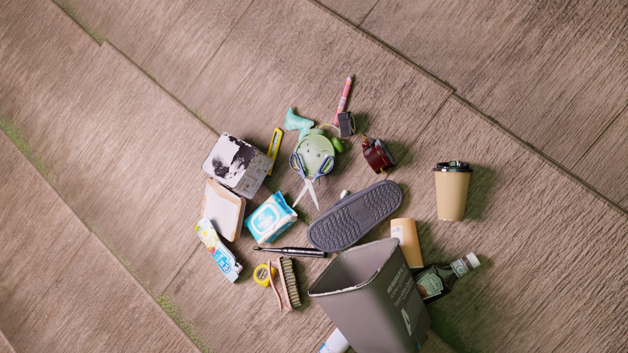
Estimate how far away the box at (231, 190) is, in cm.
124.5
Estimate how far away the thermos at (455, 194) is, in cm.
108.9
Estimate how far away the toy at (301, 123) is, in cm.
125.9
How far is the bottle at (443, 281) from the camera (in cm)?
109.2
